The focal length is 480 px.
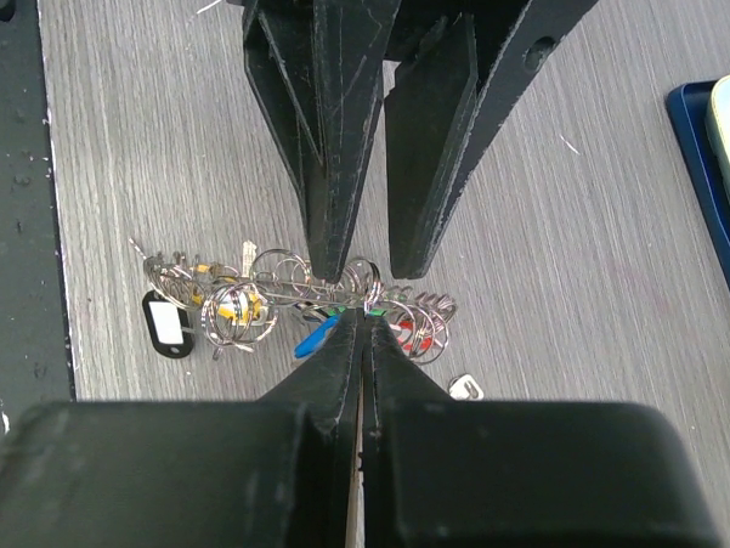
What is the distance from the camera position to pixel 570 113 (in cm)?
39.4

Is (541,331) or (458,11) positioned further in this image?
(541,331)

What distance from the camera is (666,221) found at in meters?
0.409

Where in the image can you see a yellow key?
(227, 304)

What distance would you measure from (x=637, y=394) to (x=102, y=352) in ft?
1.242

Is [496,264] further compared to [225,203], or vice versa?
[496,264]

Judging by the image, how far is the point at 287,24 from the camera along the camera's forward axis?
0.432 feet

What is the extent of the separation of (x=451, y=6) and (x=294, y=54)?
0.045m

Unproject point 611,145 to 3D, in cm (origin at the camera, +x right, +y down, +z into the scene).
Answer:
(21.3, -11.1, 40.3)

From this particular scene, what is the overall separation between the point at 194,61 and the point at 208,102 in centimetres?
2.9

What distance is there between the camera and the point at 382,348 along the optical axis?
0.110 metres

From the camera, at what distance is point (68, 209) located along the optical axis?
268 millimetres

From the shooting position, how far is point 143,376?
26.7 cm

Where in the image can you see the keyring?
(278,286)

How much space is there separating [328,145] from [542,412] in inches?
3.85

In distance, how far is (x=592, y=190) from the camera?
388mm

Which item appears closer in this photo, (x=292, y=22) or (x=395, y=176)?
(x=292, y=22)

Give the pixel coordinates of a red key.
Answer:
(420, 332)

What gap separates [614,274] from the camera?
15.05 inches

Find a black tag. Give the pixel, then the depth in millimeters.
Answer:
[167,322], 260 millimeters

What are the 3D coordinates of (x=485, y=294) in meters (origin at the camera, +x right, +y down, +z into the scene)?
(0.087, 0.015, 0.342)
